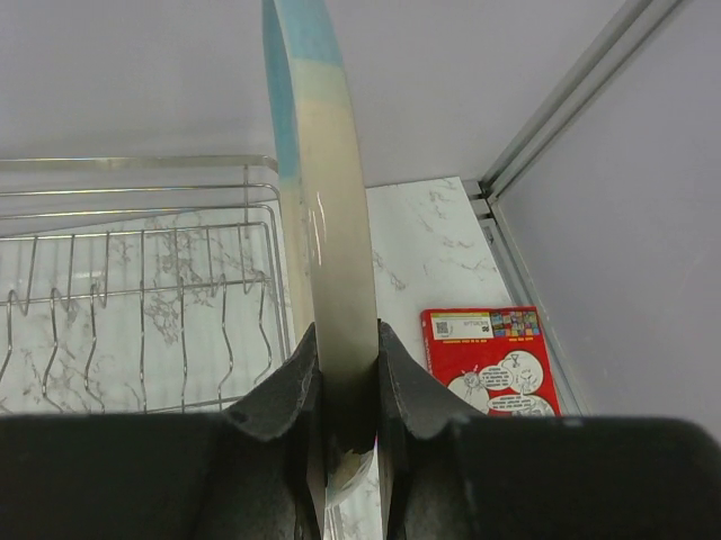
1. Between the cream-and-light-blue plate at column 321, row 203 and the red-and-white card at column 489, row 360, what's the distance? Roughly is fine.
16 inches
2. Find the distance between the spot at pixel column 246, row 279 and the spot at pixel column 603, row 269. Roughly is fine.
15 inches
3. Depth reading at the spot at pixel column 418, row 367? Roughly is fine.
4 inches
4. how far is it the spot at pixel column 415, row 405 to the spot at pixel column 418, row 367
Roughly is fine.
1 inch
